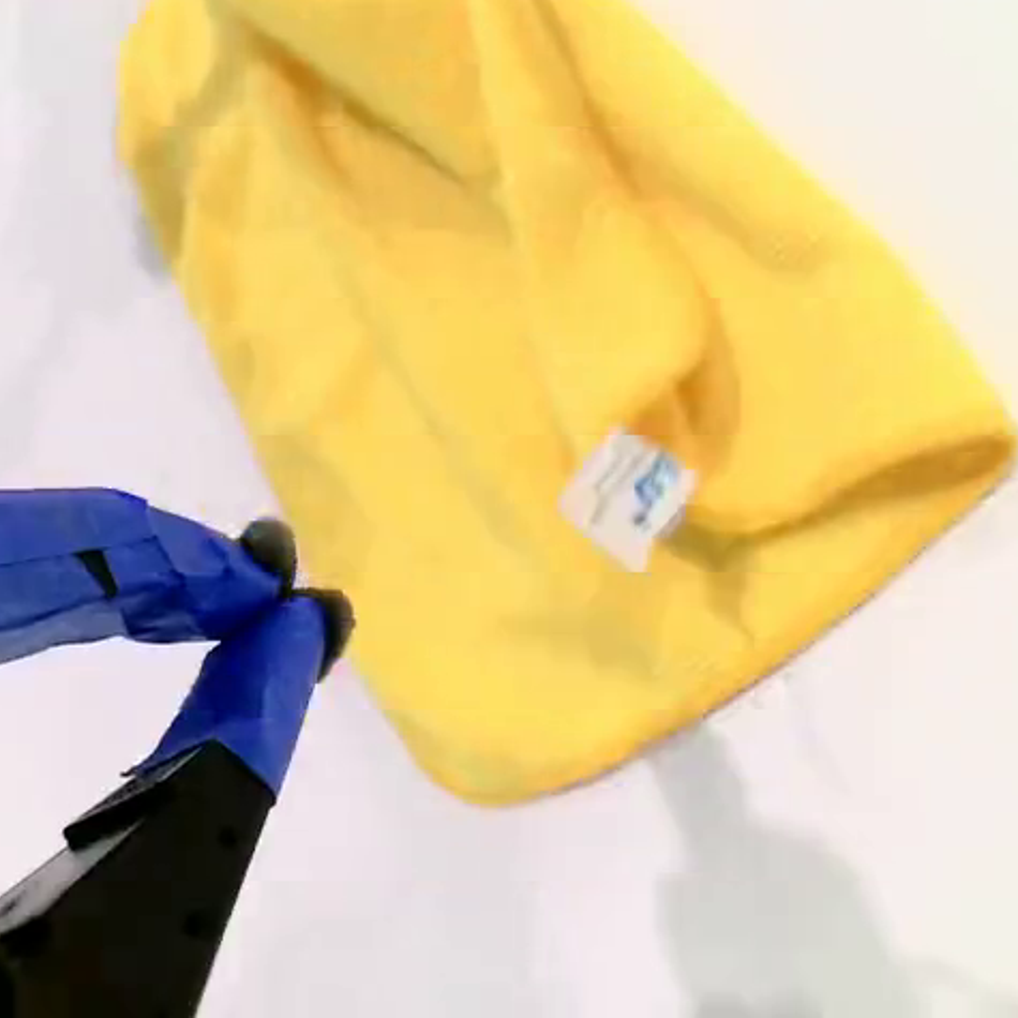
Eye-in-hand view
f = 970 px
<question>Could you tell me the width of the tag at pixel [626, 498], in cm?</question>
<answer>In reality, the tag at pixel [626, 498] is 2.9 cm wide.</answer>
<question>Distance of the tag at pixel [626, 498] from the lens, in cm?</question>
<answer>In this image, the depth of the tag at pixel [626, 498] is roughly 25.2 cm.</answer>
